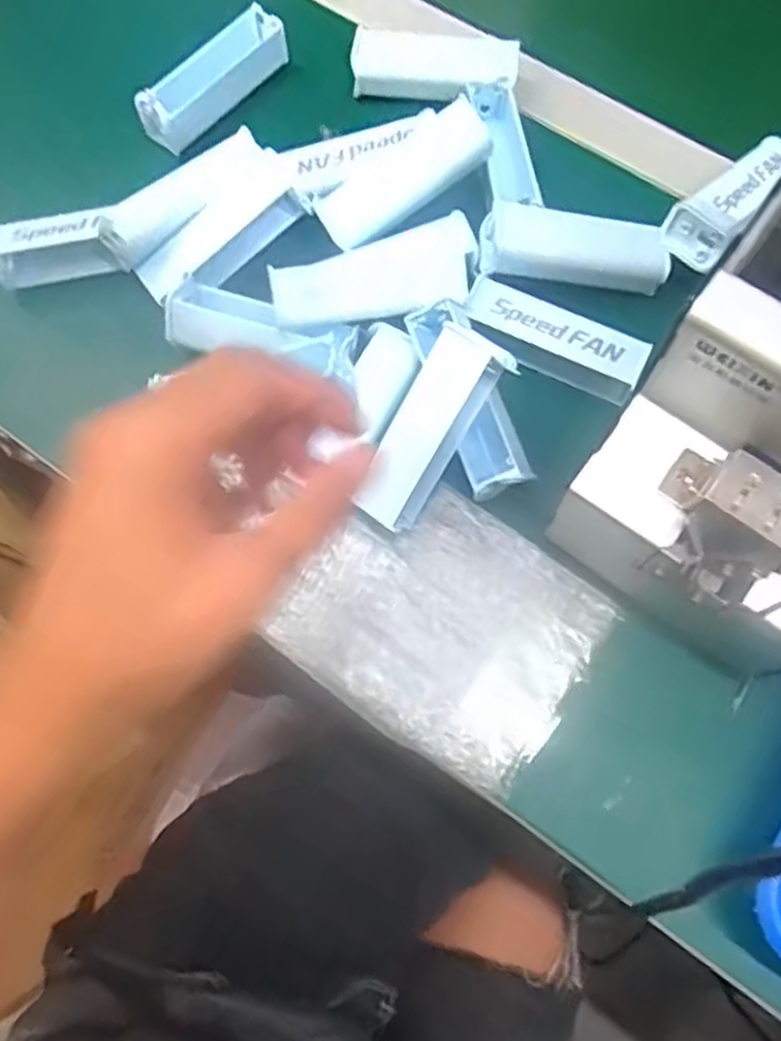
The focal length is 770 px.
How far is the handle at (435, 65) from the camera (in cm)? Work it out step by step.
Opposite edges: (350, 61), (518, 74)
True size ≈ 10.4 cm
Size in pixels = √((518 − 350)² + (74 − 61)²) = 169 px
Depth = focal length × true size / size in pixels = 770 × 10.4 / 169 = 47.4 cm
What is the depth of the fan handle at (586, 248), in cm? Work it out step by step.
Opposite edges: (479, 236), (671, 261)
True size ≈ 10.4 cm
Size in pixels = √((671 − 479)² + (261 − 236)²) = 194 px
Depth = focal length × true size / size in pixels = 770 × 10.4 / 194 = 41.3 cm
